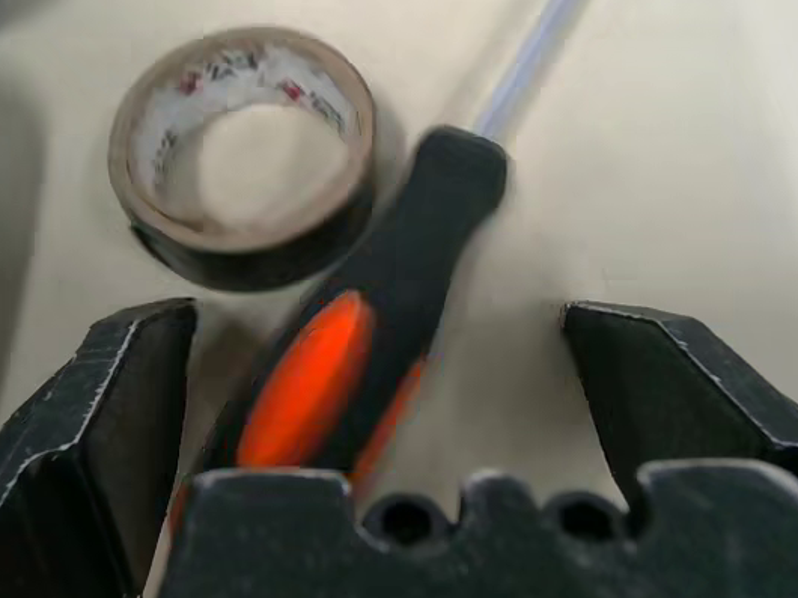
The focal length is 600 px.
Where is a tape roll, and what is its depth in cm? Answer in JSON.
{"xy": [229, 71], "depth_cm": 11.7}
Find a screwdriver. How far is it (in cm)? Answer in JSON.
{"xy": [322, 401], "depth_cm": 8.8}
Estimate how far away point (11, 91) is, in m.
0.129
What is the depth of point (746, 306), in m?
0.106
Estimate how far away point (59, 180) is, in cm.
11.9
